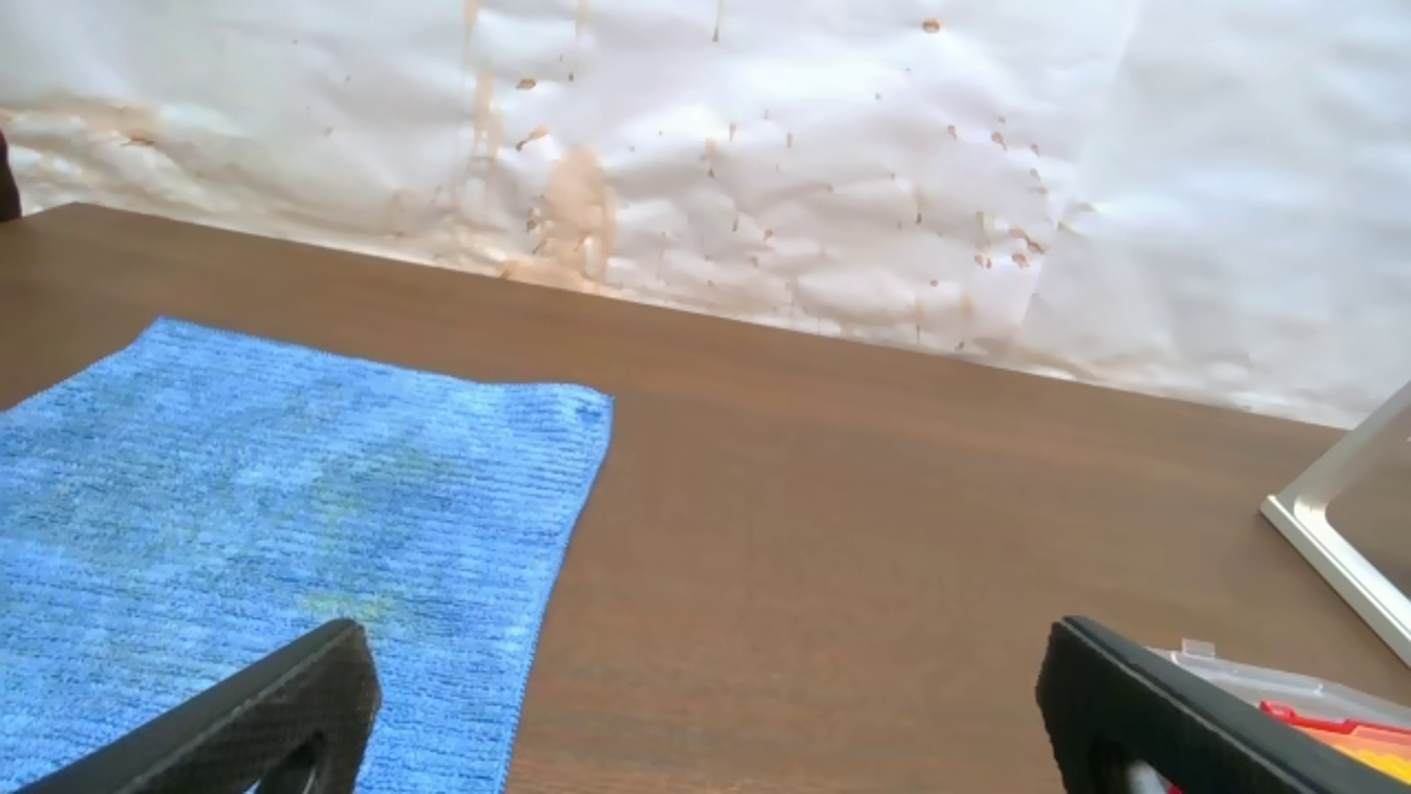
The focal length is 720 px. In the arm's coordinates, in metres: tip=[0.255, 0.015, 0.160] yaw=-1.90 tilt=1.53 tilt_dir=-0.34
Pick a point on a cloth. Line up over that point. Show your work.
Cloth: pixel (243, 530)
Going straight down, the gripper lands: below the picture
Gap right in the picture ≈ -0.188 m
Gap up in the picture ≈ 0.173 m
Picture right, in the arm's axes = (cos(yaw), sin(yaw)) = (cos(-1.90), sin(-1.90)) = (-0.323, -0.946)
Picture up, in the arm's axes = (-sin(yaw), cos(yaw)) = (0.946, -0.323)
Move = gap right × picture right + gap up × picture up = -0.188 × (-0.323, -0.946) + 0.173 × (0.946, -0.323) = (0.224, 0.122) m
New position = tip + move = (0.255, 0.015) + (0.224, 0.122) = (0.479, 0.137) m
Distance to move = √(0.224² + 0.122²) = 0.255 m
Lined up before moving (within 0.02 m)? 0.255 ≥ 0.02, so no
